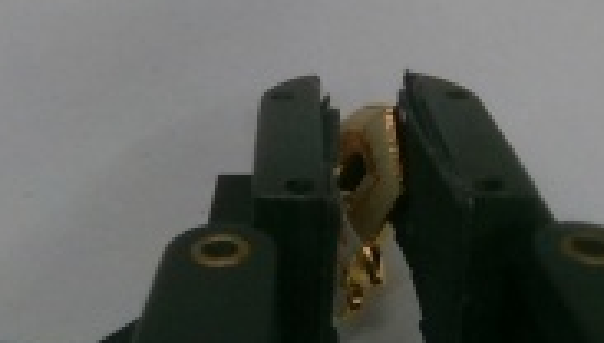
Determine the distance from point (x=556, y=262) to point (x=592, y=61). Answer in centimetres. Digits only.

8.3

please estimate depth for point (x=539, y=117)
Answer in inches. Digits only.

5.2

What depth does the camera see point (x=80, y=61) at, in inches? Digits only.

5.5

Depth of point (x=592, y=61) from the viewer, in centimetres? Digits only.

13.8

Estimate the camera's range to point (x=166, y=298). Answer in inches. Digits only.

2.5

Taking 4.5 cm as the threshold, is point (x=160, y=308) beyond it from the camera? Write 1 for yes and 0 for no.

1

